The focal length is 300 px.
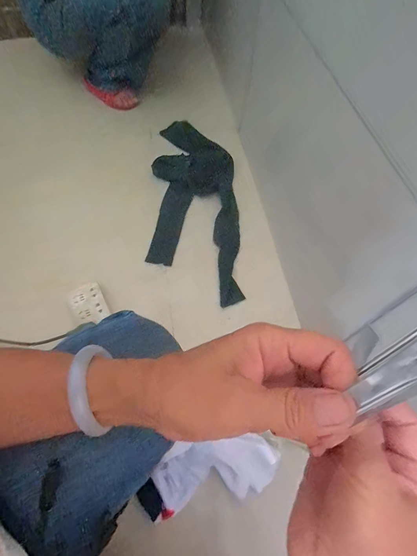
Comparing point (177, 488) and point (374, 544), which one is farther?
point (177, 488)

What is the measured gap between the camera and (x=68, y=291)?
0.77m

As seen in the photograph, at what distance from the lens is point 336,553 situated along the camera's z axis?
0.472ft

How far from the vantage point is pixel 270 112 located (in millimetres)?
858

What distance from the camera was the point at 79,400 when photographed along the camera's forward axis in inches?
7.55

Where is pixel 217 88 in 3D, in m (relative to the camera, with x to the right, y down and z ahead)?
(0.029, -0.586, 0.917)

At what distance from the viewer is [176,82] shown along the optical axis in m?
0.84

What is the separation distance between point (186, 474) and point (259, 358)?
43.8cm

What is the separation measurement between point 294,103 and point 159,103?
395mm

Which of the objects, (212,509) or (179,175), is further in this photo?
(179,175)

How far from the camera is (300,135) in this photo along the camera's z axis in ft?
3.00

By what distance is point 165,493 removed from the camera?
48.2 centimetres

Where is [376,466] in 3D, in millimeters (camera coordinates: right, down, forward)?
(88, 99, 155)

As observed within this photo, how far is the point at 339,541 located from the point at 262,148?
96.3cm

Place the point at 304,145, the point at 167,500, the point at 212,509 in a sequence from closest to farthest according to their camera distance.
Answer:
1. the point at 167,500
2. the point at 212,509
3. the point at 304,145

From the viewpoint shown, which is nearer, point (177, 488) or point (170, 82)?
point (177, 488)

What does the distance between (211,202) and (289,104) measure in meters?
0.35

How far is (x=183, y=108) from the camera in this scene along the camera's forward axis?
0.92 m

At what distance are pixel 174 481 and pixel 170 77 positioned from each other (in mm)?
935

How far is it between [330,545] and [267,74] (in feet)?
3.02

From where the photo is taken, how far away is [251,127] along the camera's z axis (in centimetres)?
91.2

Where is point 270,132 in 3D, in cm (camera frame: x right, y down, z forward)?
(19.0, -44.3, 90.1)

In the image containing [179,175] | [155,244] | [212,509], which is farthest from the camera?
[179,175]
